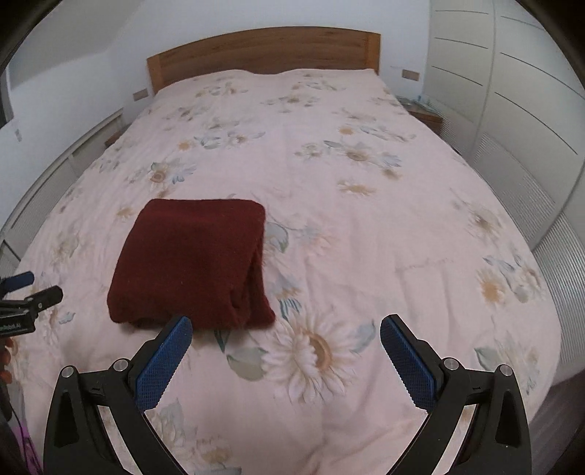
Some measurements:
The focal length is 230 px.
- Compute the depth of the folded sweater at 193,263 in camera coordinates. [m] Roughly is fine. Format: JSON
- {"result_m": 0.27}
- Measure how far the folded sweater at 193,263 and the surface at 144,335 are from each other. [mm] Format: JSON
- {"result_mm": 155}
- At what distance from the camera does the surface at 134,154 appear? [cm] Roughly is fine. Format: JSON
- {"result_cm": 71}
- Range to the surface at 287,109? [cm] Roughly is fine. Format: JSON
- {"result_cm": 86}
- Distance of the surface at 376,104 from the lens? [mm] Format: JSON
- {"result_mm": 929}
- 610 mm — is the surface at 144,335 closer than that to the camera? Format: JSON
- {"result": true}
